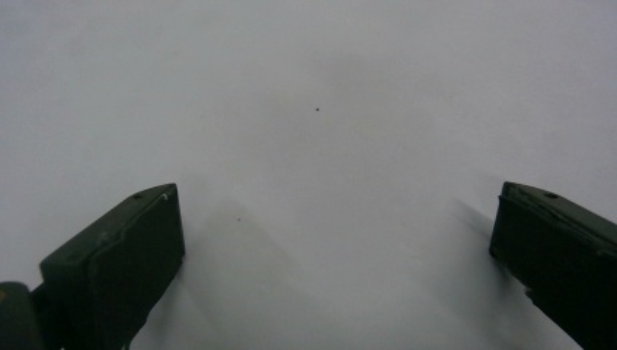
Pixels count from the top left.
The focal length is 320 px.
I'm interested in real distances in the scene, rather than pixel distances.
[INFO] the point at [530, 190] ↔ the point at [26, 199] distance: 15.2 centimeters
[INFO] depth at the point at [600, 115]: 11.5 centimeters
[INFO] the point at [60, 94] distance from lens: 12.7 centimeters
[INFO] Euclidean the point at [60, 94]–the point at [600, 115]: 20.8 centimeters
